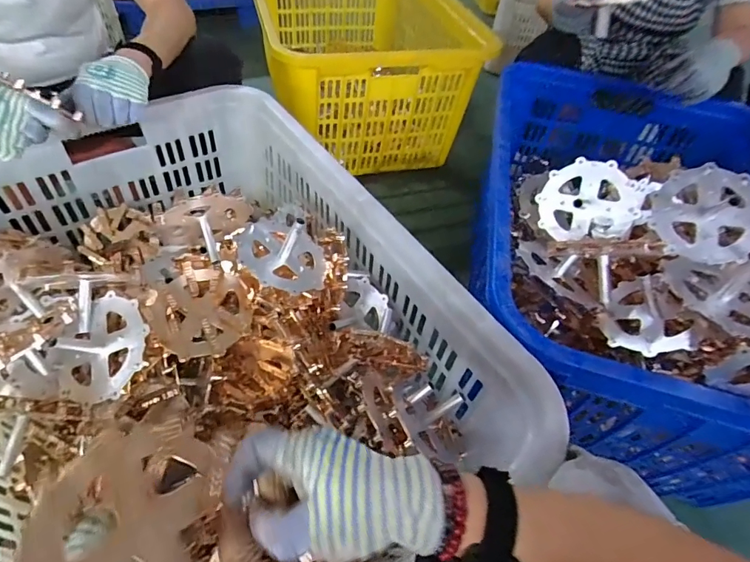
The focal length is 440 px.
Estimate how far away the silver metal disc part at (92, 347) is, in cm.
52.6
